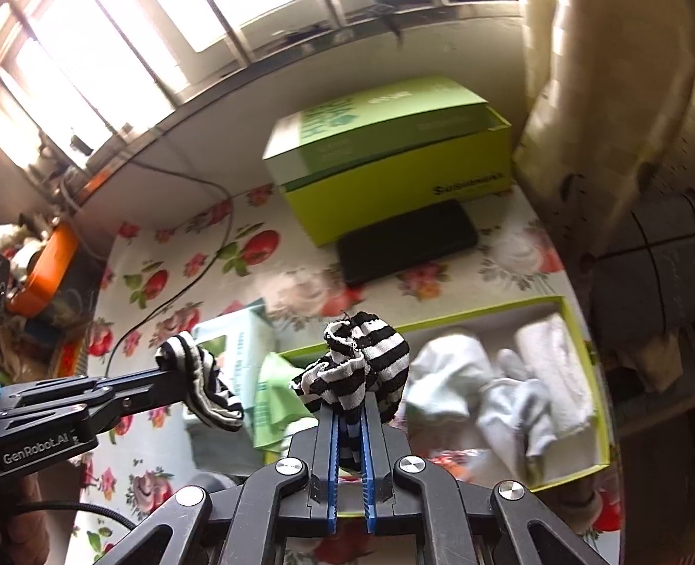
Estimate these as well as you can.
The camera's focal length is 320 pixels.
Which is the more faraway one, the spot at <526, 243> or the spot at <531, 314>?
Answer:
the spot at <526, 243>
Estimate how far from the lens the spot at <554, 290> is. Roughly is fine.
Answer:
about 27 centimeters
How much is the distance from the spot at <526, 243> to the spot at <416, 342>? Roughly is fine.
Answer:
about 17 centimeters
